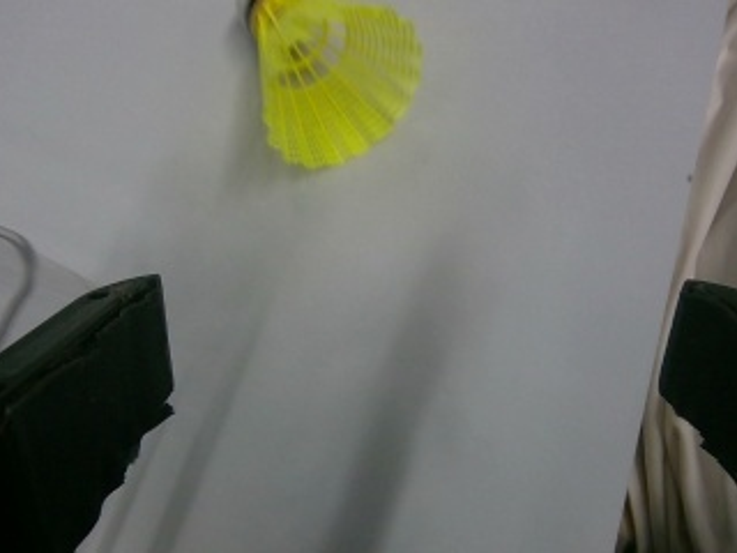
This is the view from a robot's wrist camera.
Question: Camera-to-pixel (259, 452) range?
A) 7.1 in
B) 14.5 in
Answer: A

Question: From where the camera sits, does pixel (427, 406) lie nearer than pixel (593, 91)?
A) Yes
B) No
Answer: A

Question: So how far is pixel (517, 107) from pixel (593, 91)?
A) 3.5 in
B) 1.5 in
C) 2.2 in
Answer: B

Question: If I'm looking through this camera, how far away is pixel (517, 107)?
A) 2.7 in
B) 4.8 in
C) 15.6 in
D) 8.7 in
Answer: D

